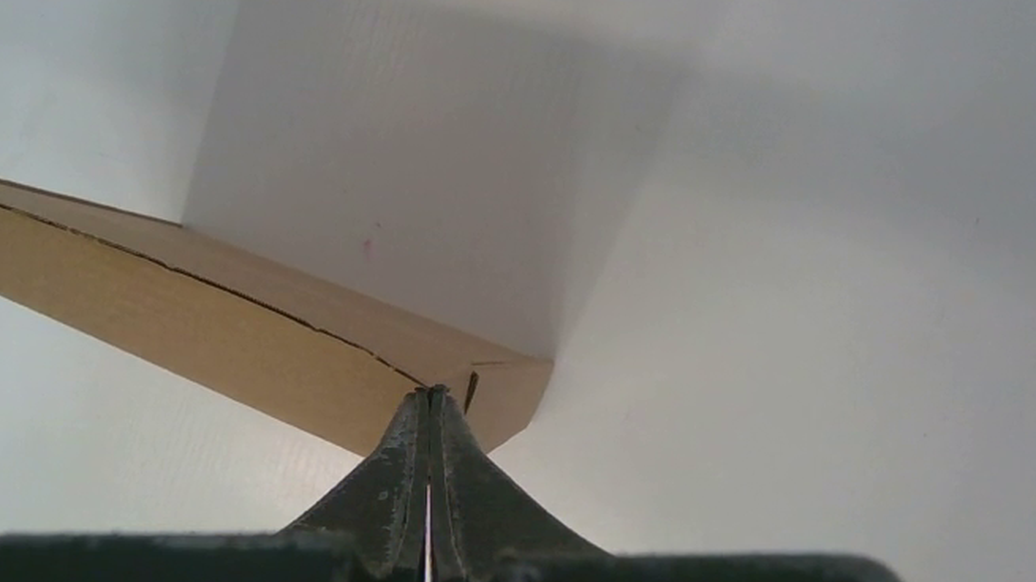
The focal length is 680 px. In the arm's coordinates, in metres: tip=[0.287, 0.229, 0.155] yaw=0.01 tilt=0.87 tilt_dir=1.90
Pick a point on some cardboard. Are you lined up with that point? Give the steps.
Cardboard: pixel (288, 342)
Going straight down, the gripper lands at: (553, 343)
Gap right in the image ≈ -0.044 m
Gap up in the image ≈ 0.011 m
Image right, in the arm's axes = (cos(yaw), sin(yaw)) = (cos(0.01), sin(0.01)) = (1.000, 0.010)
Image up, in the arm's axes = (-sin(yaw), cos(yaw)) = (-0.010, 1.000)
Move = gap right × image right + gap up × image up = -0.044 × (1.000, 0.010) + 0.011 × (-0.010, 1.000) = (-0.044, 0.011) m
New position = tip + move = (0.287, 0.229) + (-0.044, 0.011) = (0.243, 0.240) m
Distance to move = √((-0.044)² + 0.011²) = 0.045 m
Lined up (within 0.02 m)? 0.045 ≥ 0.02, so no
